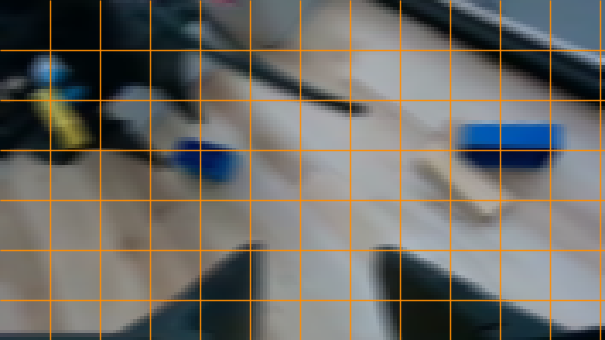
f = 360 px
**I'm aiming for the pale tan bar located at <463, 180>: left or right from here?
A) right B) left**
A) right

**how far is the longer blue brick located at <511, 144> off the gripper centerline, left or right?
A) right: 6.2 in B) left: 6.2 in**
A) right: 6.2 in

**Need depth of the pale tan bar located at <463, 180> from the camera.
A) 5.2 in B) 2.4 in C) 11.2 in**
C) 11.2 in

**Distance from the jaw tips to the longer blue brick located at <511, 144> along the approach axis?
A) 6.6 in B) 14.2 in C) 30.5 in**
A) 6.6 in

